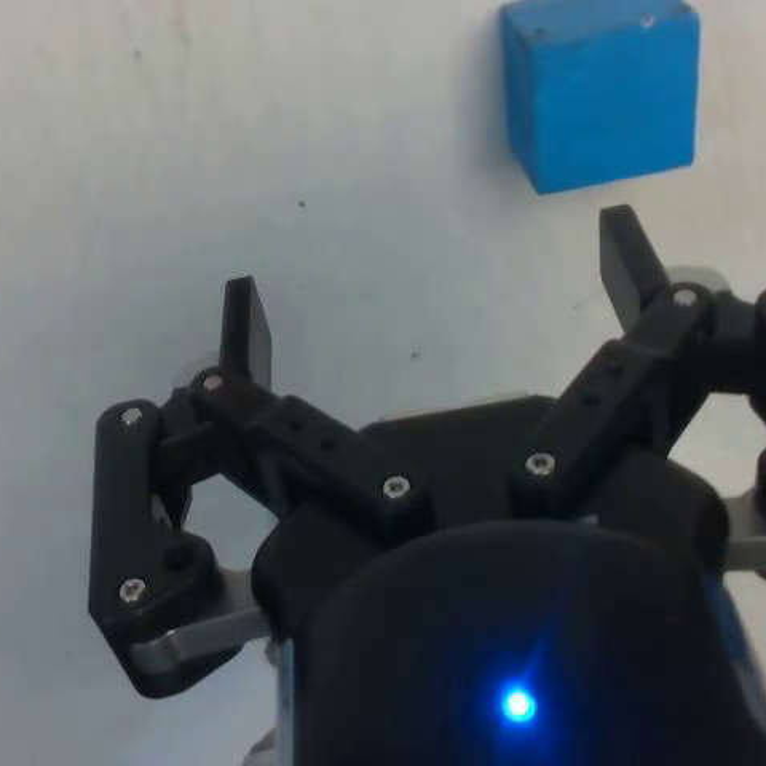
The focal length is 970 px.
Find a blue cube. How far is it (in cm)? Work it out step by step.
Position in the image: (600, 71)
Opposite edges: (506, 96), (696, 96)
Size in pixels = 696 - 506 = 190 px
Actual size ≈ 6.2 cm
Depth = focal length × actual size / size in pixels = 970 × 6.2 / 190 = 31.7 cm
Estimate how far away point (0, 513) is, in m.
0.454
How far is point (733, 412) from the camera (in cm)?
43.7
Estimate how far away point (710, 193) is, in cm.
37.3
